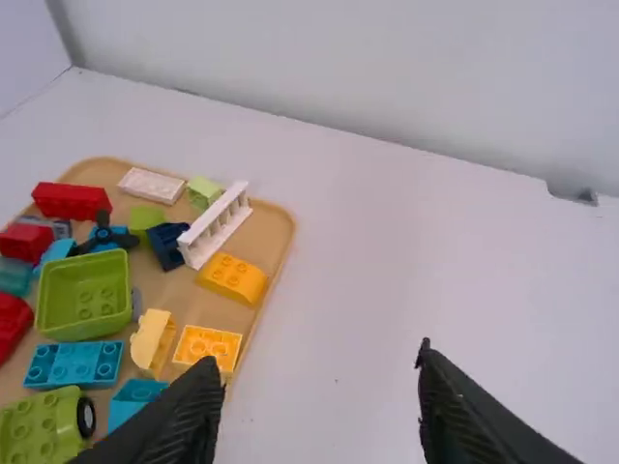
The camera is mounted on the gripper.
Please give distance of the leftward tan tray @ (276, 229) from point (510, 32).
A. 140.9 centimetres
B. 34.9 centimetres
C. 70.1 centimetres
B.
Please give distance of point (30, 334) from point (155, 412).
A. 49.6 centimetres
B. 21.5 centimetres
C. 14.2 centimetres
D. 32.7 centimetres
D.
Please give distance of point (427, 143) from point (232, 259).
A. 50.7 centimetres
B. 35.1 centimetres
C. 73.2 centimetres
B.
